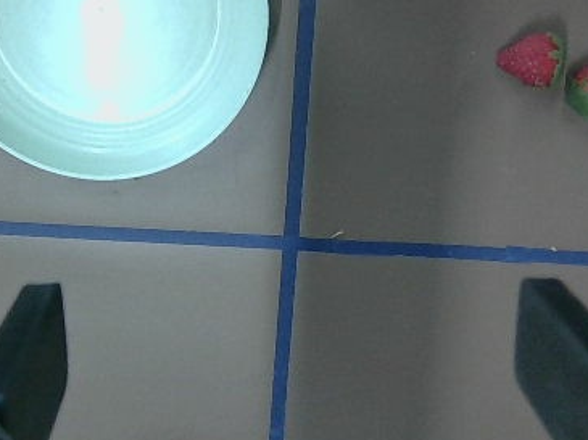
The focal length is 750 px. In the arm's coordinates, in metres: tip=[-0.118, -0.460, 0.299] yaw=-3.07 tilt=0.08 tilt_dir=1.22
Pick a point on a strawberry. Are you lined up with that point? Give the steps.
Strawberry: at (535, 58)
Where the gripper would land: (281, 40)
Offset right in the image ~ 0.139 m
Offset up in the image ~ -0.007 m
Image right, in the arm's axes = (cos(yaw), sin(yaw)) = (cos(-3.07), sin(-3.07)) = (-0.997, -0.072)
Image up, in the arm's axes = (-sin(yaw), cos(yaw)) = (0.072, -0.997)
Move = offset right * image right + offset up * image up = 0.139 * (-0.997, -0.072) + (-0.007) * (0.072, -0.997) = (-0.139, -0.003) m
Goal = tip + move = (-0.118, -0.460) + (-0.139, -0.003) = (-0.257, -0.463) m
Length of the move = sqrt((-0.139)**2 + (-0.003)**2) = 0.139 m
Lined up (within 0.02 m)? 0.139 >= 0.02, so no
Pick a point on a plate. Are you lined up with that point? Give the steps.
Plate: at (95, 4)
Where the gripper would land: (281, 40)
Offset right in the image ~ -0.109 m
Offset up in the image ~ 0.025 m
Image right, in the arm's axes = (cos(yaw), sin(yaw)) = (cos(-3.07), sin(-3.07)) = (-0.997, -0.072)
Image up, in the arm's axes = (-sin(yaw), cos(yaw)) = (0.072, -0.997)
Move = offset right * image right + offset up * image up = -0.109 * (-0.997, -0.072) + 0.025 * (0.072, -0.997) = (0.110, -0.017) m
Goal = tip + move = (-0.118, -0.460) + (0.110, -0.017) = (-0.008, -0.477) m
Length of the move = sqrt(0.110**2 + (-0.017)**2) = 0.111 m
Lined up (within 0.02 m)? 0.111 >= 0.02, so no
